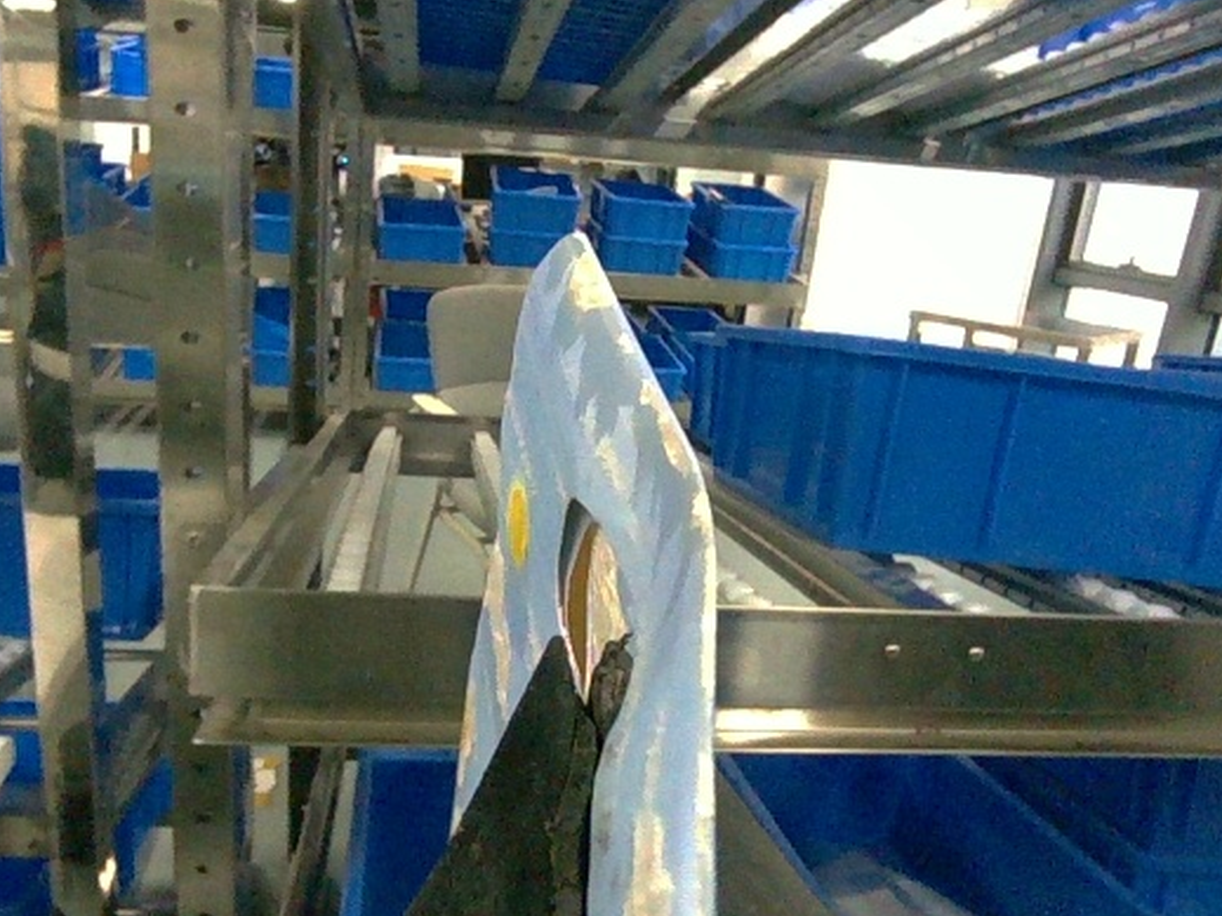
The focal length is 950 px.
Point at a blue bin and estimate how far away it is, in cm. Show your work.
Position in the image: (891, 446)
Edge pixels: (965, 559), (987, 353)
Apparent size = √((987 - 965)² + (559 - 353)²) = 207 px
Real size ≈ 16.9 cm
Depth = focal length × real size / apparent size = 950 × 16.9 / 207 = 77.6 cm
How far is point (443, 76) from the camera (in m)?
1.182
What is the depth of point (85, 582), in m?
0.646
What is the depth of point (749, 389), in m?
0.947
